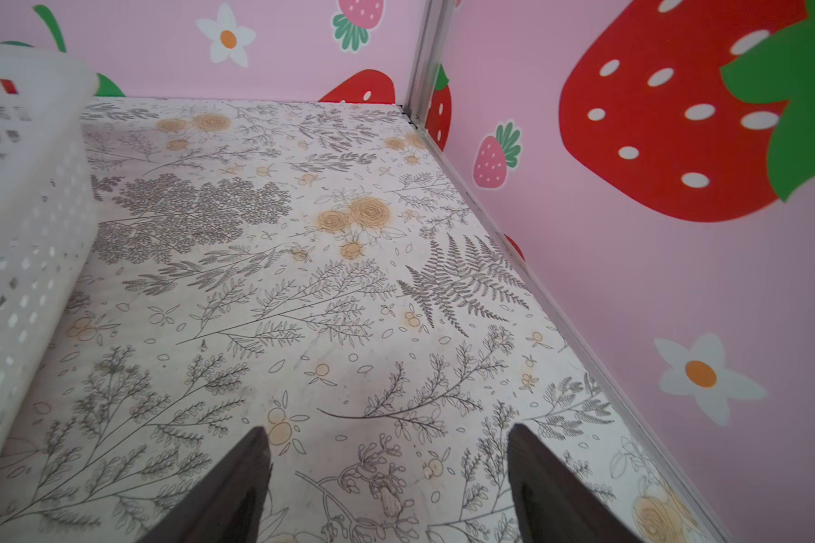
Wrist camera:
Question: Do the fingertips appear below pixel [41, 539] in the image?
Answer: No.

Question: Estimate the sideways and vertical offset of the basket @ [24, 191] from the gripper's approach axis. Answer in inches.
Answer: Move the gripper 6.3 in left and 2.2 in up.

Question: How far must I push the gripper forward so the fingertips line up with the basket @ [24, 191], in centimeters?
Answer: Something like 7.7 cm.

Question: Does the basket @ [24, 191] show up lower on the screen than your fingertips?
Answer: No.

